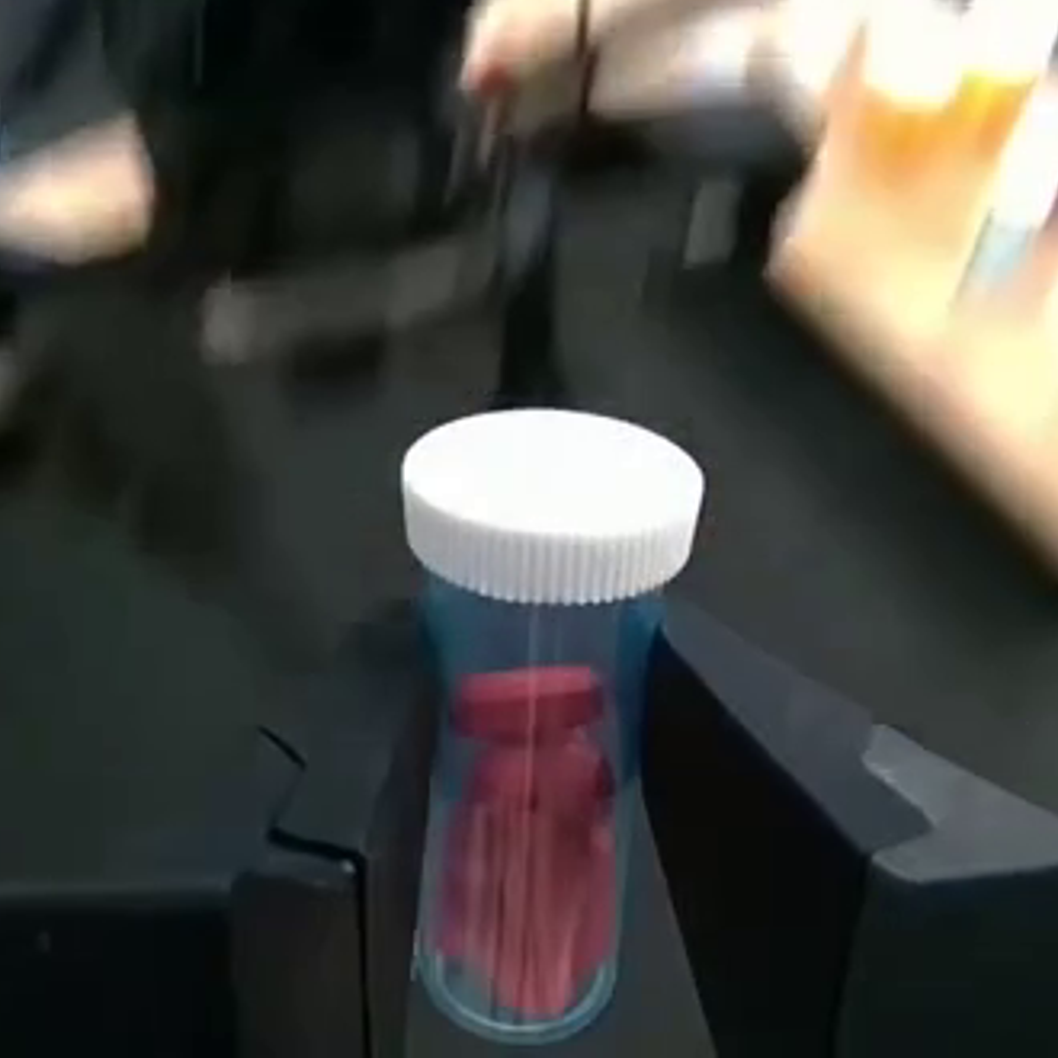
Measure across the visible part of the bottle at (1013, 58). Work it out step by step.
Real span ≈ 4.1 cm
Edges: (966, 43), (1048, 70)
Span in the image = √((1048 - 966)² + (70 - 43)²) = 86 px
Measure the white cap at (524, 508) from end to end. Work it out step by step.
Real span ≈ 2.5 cm
Edges: (405, 508), (697, 508)
Span in the image = 697 - 405 = 292 px
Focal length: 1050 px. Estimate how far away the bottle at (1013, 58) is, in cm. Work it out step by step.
Depth = focal length · real span / span in the image = 1050 · 4.1 / 86 = 50.1 cm
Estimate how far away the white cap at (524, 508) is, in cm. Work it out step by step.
Depth = focal length · real span / span in the image = 1050 · 2.5 / 292 = 9.0 cm
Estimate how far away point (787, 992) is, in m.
0.069
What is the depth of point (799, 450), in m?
0.536
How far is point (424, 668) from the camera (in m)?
0.090
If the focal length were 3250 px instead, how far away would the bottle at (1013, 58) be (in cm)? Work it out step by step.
Depth = focal length · real span / span in the image = 3250 · 4.1 / 86 = 154.9 cm
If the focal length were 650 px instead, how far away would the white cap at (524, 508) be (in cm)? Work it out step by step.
Depth = focal length · real span / span in the image = 650 · 2.5 / 292 = 5.6 cm
